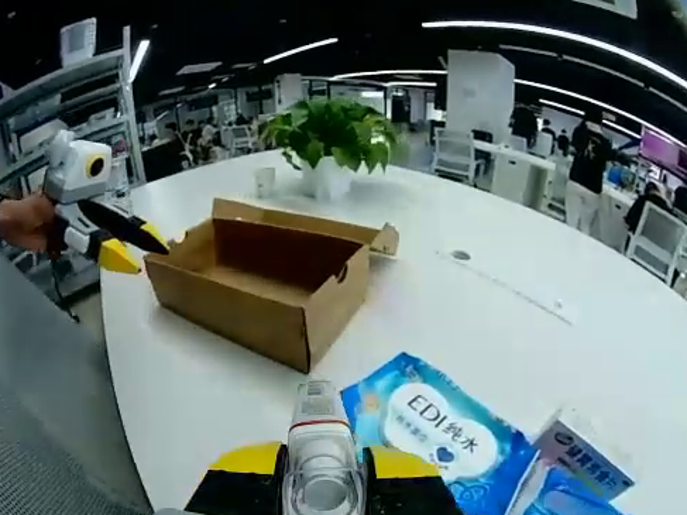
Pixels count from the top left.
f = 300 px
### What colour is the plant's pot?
The plant's pot is white.

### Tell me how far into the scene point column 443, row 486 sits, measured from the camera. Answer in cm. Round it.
6

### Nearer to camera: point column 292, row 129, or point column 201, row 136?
point column 292, row 129

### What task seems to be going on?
Packing items into a box

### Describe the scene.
A gripper with black and yellow fingers holds a clear and white bottle-like item above a white table in a busy office. An open cardboard box, a potted plant and some blue packaging are on the table, and a second hand-held gripper is at the left. People, desks and chairs fill the background.

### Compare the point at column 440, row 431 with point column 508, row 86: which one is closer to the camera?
point at column 440, row 431

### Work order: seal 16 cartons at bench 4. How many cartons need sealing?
The work order calls for 16 cartons to be sealed.

